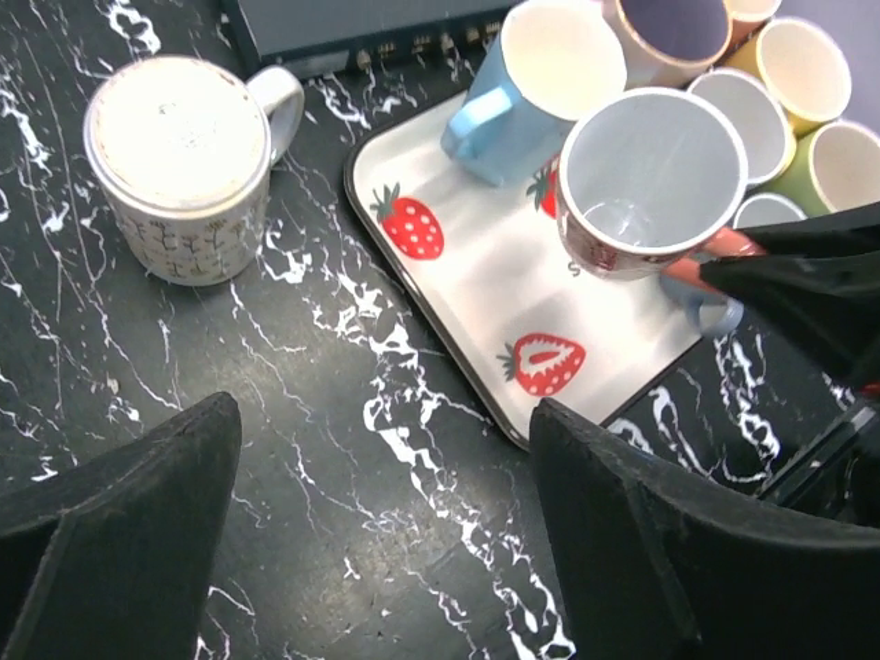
Q1. Determine whether the mug seen at 190,129 is within 30 cm of the end-effector fingertips.
A1. Yes.

Q2. Tell me the sideways offset of the tray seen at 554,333 relative to the end effector. In centimetres, please. Leave out the unit. Count right as positive.
A2. 12.1

Q3. how much to nudge the hand left or right for the handle seen at 490,106
In centimetres, please. Leave out the unit. Use signs: + is right.
A3. 5.9

Q4. I'd like the distance from the camera to the handle seen at 490,106. In centimetres, please. Leave out the unit.
A4. 34.2

Q5. What's the depth of the tray in this frame? In centimetres, please. Leave out the unit.
A5. 43.6

